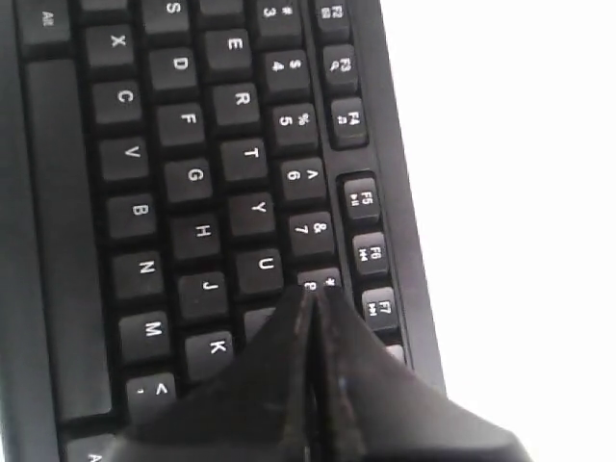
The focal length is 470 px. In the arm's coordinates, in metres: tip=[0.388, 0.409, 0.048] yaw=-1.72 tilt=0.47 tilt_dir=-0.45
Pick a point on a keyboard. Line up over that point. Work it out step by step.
Keyboard: at (202, 153)
Going straight down, the gripper lands at: (293, 323)
Gap right in the picture ≈ -0.032 m
Gap up in the picture ≈ 0.056 m
Picture right, in the arm's axes = (cos(yaw), sin(yaw)) = (cos(-1.72), sin(-1.72)) = (-0.149, -0.989)
Picture up, in the arm's axes = (-sin(yaw), cos(yaw)) = (0.989, -0.149)
Move = gap right × picture right + gap up × picture up = -0.032 × (-0.149, -0.989) + 0.056 × (0.989, -0.149) = (0.060, 0.023) m
New position = tip + move = (0.388, 0.409) + (0.060, 0.023) = (0.448, 0.432) m
Distance to move = √(0.060² + 0.023²) = 0.064 m
Lined up to begin with (within 0.02 m)? 0.064 ≥ 0.02, so no
